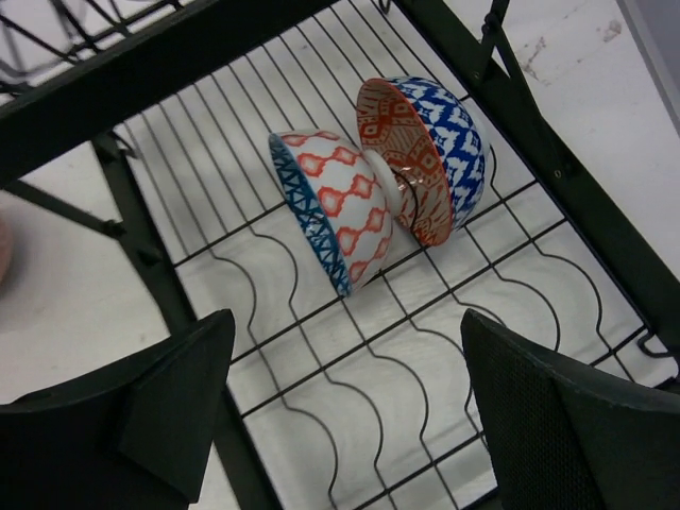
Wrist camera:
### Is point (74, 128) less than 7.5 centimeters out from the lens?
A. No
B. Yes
A

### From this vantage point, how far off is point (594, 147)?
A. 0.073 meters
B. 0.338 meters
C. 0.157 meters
B

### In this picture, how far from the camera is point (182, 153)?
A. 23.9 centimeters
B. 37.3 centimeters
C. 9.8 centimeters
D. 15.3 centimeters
B

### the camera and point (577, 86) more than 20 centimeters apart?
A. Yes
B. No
A

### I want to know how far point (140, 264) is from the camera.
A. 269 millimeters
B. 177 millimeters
A

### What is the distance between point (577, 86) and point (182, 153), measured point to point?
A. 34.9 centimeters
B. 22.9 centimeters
A

